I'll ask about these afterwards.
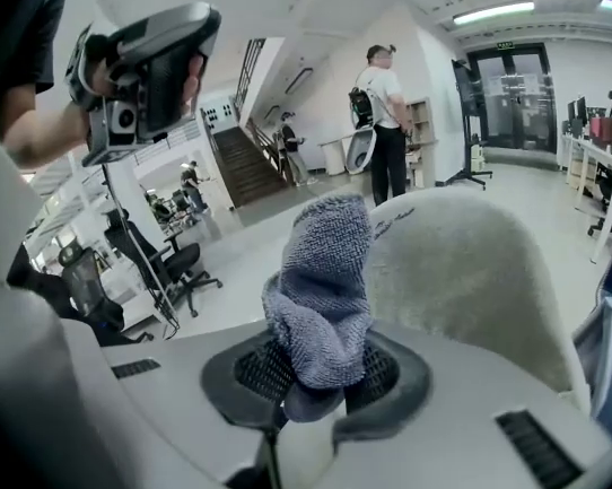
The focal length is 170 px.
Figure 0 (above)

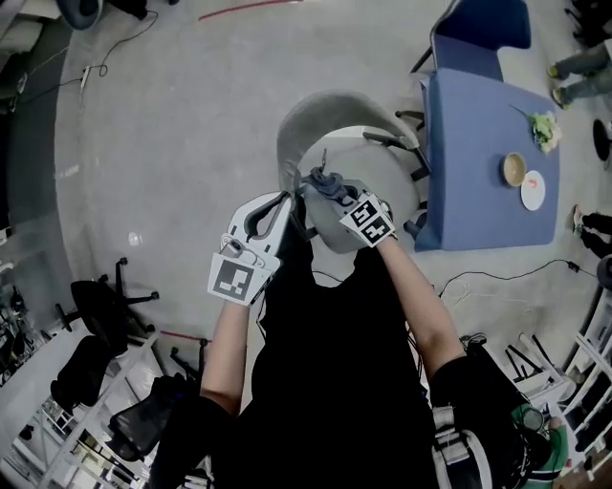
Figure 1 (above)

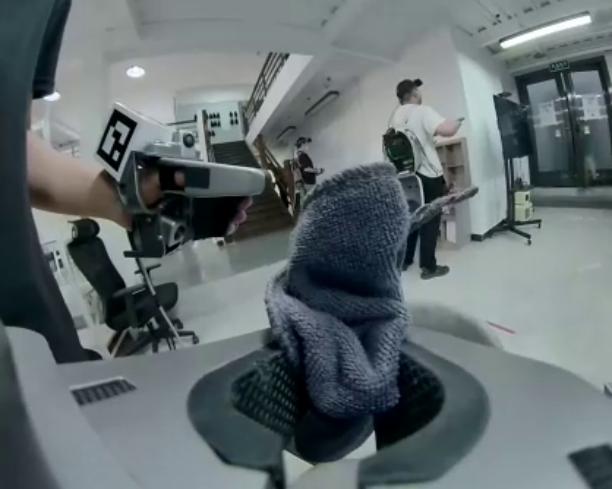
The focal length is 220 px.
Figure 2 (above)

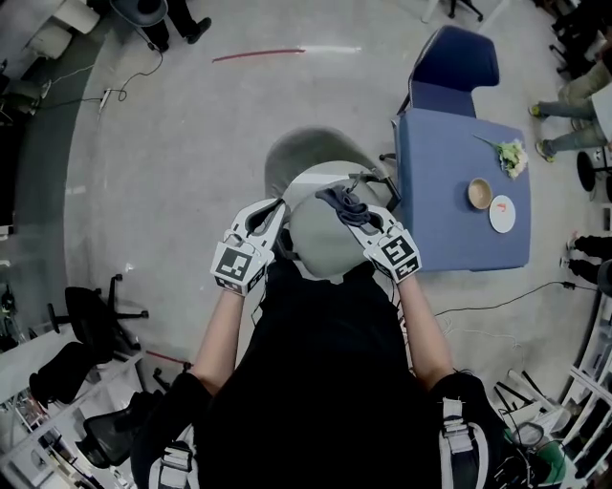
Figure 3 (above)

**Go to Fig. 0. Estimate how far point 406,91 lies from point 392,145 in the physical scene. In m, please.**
They're about 1.39m apart.

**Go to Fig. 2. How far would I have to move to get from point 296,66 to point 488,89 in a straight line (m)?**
Close to 2.93m.

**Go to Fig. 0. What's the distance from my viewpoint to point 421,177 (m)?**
The camera is 2.06m from point 421,177.

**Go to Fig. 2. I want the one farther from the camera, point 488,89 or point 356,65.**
Point 356,65 is the more distant one.

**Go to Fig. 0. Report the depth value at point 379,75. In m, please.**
Point 379,75 sits about 1.01m away.

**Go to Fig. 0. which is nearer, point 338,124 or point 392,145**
Point 392,145, it seems.

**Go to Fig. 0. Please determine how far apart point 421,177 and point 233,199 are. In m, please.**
roughly 3.75m

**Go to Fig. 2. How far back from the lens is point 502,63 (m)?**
Approximately 2.21m.

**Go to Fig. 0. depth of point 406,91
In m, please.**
About 1.66m from the camera.

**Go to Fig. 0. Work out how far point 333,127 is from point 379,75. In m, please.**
Roughly 2.81m in a straight line.

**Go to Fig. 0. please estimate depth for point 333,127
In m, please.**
Close to 3.49m.

